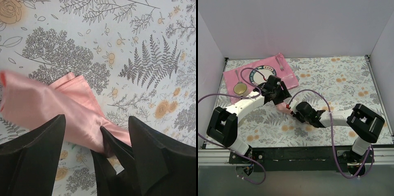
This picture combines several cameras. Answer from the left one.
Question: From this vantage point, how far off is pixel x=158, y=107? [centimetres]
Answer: It's about 35.3cm away.

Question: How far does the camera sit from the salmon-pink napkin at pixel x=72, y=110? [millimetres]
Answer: The salmon-pink napkin at pixel x=72, y=110 sits about 214mm away.

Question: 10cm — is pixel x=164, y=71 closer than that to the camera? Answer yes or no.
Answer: no

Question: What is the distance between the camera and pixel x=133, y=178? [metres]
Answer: Around 0.186m.

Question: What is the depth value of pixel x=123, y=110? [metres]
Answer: Its depth is about 0.298m.

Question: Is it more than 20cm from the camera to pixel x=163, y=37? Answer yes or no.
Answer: yes

